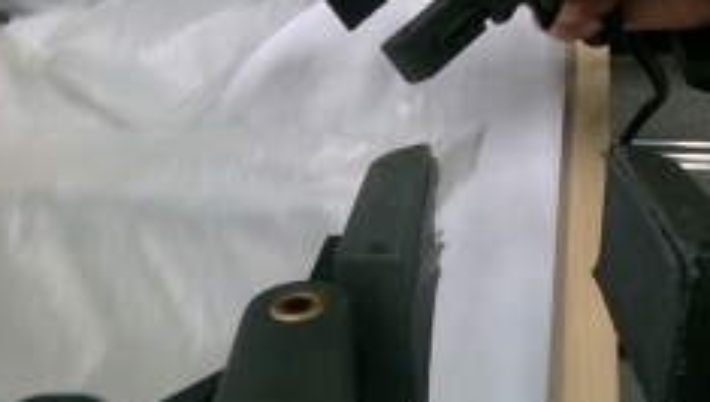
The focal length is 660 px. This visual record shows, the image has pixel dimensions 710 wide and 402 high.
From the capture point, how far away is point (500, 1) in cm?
24.8

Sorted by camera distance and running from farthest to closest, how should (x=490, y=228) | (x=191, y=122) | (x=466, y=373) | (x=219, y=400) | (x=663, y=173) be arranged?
1. (x=191, y=122)
2. (x=490, y=228)
3. (x=466, y=373)
4. (x=663, y=173)
5. (x=219, y=400)

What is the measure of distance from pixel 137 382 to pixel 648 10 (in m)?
0.292

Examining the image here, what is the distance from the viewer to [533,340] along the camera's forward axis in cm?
25.4

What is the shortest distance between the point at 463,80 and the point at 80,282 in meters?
0.226

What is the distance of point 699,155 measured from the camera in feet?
4.169

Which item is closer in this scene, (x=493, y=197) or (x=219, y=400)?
(x=219, y=400)

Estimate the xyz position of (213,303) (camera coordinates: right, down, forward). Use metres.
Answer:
(-0.059, 0.044, 0.300)

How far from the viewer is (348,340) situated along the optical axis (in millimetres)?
67

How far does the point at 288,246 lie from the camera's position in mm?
315

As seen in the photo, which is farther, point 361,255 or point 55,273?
point 55,273

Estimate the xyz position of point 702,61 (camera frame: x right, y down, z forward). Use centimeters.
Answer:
(17.9, -7.2, 31.2)

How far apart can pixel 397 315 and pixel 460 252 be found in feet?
0.725

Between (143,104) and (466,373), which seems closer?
(466,373)

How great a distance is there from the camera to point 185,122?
39.0 cm

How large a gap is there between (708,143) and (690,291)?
1.423 metres

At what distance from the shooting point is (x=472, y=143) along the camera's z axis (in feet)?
1.129

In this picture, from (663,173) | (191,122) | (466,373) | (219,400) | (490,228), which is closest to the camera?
(219,400)

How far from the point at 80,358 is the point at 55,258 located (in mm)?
59

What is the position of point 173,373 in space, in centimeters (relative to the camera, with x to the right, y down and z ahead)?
(-7.0, 6.8, 27.9)

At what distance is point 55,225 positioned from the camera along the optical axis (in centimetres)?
34.2

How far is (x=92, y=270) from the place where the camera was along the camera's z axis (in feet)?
1.053

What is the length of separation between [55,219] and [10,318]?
0.054 metres
